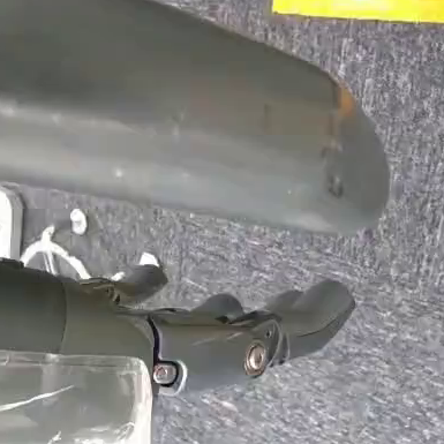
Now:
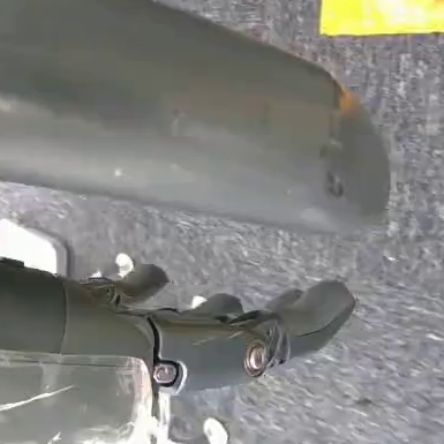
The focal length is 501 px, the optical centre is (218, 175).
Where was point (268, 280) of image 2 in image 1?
[210, 241]
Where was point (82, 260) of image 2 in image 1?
[37, 214]
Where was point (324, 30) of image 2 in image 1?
[276, 8]
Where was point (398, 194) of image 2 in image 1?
hidden
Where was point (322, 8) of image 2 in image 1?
out of view
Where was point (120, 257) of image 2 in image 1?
[74, 213]
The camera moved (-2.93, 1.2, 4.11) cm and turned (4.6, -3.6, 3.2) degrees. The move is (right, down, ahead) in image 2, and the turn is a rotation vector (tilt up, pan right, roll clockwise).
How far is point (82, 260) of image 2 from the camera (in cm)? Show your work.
Match in image 1: (37, 214)
Lens distortion: small
Without the rotation = (37, 214) rotated by (-4.6, 3.6, -3.2) degrees = (74, 263)
Disparity in x = 74 - 82 = -8 px, too small to triangulate
Depth ≈ 110.3 cm
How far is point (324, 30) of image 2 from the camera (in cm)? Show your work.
Match in image 1: (276, 8)
Lens distortion: small
Without the rotation = (276, 8) rotated by (-4.6, 3.6, -3.2) degrees = (298, 47)
Disparity in x = 298 - 324 = -26 px
Pixels from centre = 298 - 218 = 80 px
Depth = (focal length · move right - pixels from centre · move ahead) / disparity = (501 · (-2.93) - 80 · 4.11) / (-26) = (-1467.93 - 328.8) / (-26) = -1796.73 / (-26) = 69.1 cm
